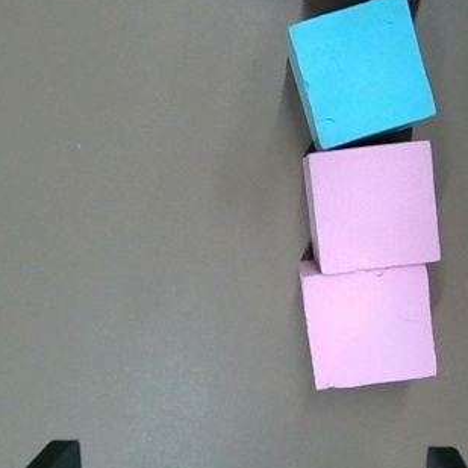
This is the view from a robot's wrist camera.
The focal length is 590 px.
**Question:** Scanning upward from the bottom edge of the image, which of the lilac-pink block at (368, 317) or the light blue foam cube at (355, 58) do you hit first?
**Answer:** the lilac-pink block

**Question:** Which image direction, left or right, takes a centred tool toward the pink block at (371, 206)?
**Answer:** right

